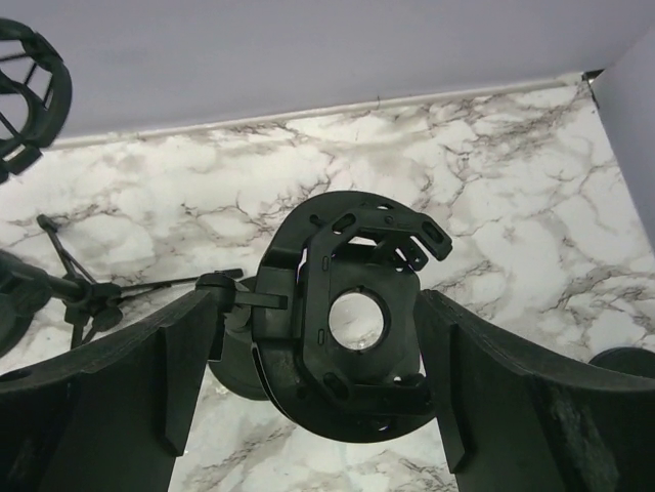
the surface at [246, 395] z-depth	35 centimetres.
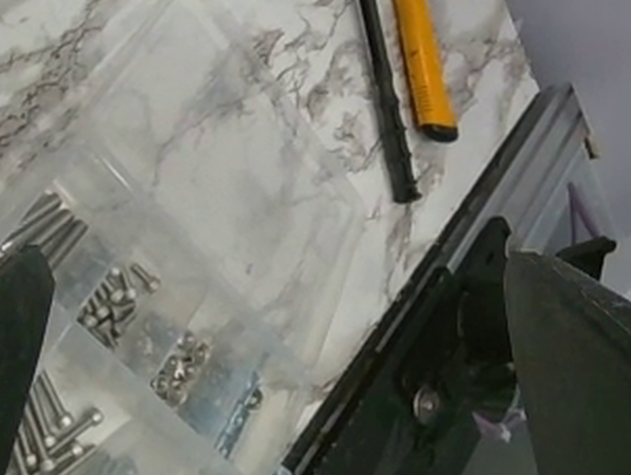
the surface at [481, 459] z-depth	67 centimetres.
